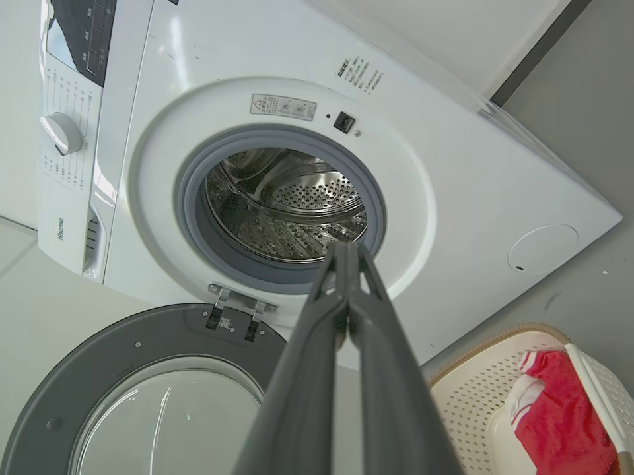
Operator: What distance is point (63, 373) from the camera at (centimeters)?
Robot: 51.0 cm
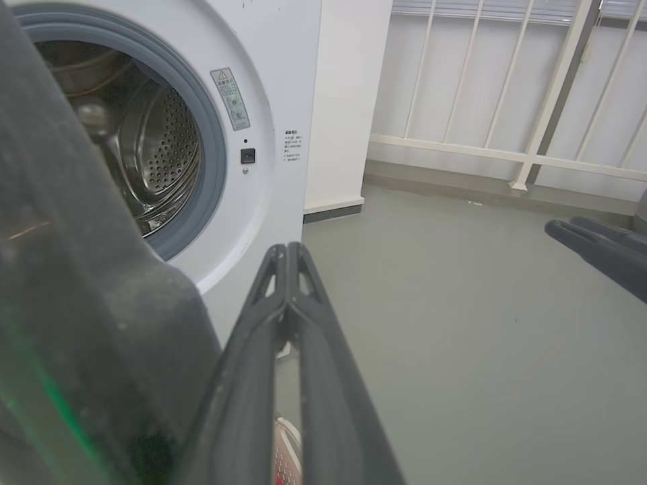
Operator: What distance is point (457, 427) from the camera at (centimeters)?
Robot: 67.7 cm
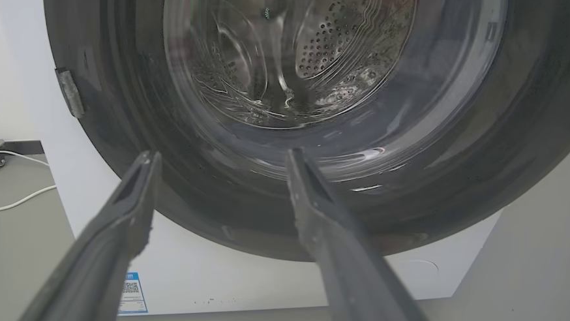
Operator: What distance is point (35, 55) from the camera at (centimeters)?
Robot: 26.5 cm
